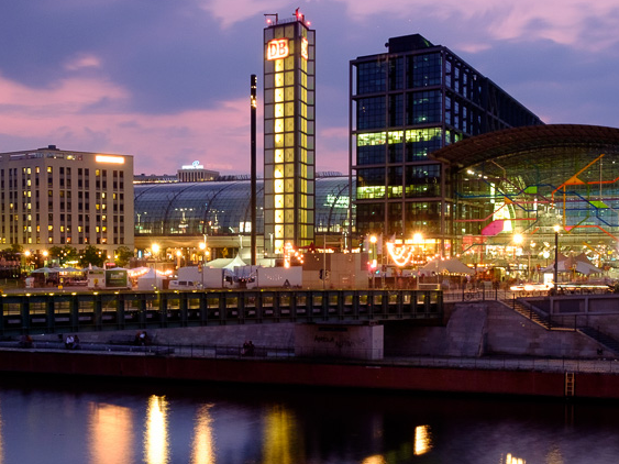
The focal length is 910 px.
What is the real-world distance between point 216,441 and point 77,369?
2289 cm

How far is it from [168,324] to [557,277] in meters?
44.2

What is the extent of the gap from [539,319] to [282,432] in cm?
2325

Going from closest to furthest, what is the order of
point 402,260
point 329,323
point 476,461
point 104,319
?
point 476,461
point 104,319
point 329,323
point 402,260

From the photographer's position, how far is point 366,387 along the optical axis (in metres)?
56.5

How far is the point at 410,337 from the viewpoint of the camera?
63725 millimetres

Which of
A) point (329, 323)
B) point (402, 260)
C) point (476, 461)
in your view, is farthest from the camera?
point (402, 260)

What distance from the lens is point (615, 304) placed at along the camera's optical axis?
5948cm

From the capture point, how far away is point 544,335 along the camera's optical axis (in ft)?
198

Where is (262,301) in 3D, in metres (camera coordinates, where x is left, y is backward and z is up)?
(2.76, -52.84, -4.08)

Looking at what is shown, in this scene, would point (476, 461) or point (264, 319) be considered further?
point (264, 319)

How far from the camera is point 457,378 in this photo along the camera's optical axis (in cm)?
5431

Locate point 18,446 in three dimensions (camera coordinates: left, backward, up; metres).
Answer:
(13.49, -40.87, -9.94)

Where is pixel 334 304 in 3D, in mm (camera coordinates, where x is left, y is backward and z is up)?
(-1523, -55831, -4437)

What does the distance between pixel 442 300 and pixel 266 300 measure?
41.7ft

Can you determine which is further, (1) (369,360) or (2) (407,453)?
(1) (369,360)

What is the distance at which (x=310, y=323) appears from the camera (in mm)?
55094

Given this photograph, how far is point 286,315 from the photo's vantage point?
172ft

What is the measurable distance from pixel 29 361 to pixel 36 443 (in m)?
23.0

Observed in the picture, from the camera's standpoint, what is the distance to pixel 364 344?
60.4 meters

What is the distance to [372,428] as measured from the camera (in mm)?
46492

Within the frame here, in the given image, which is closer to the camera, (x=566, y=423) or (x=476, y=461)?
(x=476, y=461)

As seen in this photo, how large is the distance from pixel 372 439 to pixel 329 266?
22.3 meters
